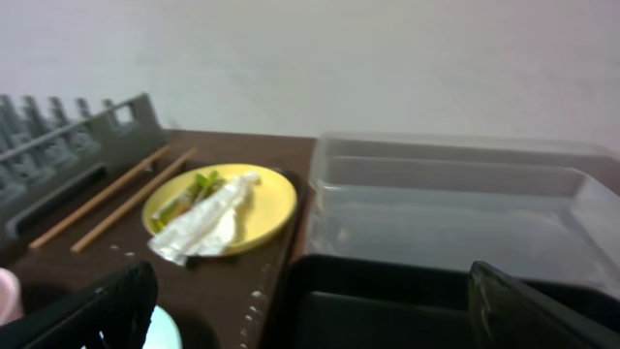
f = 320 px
In gripper-forward terms, how far away is the white napkin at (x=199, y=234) from the tips?
[a] 0.28 metres
[b] 0.20 metres
b
How far does the TCP still need to travel forward to reach the level of the yellow plate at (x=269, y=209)?
[a] 0.14 metres
[b] 0.27 metres
b
How far is the yellow plate laterally from where the fingertips are?
[a] left 0.05 metres
[b] right 0.05 metres
a
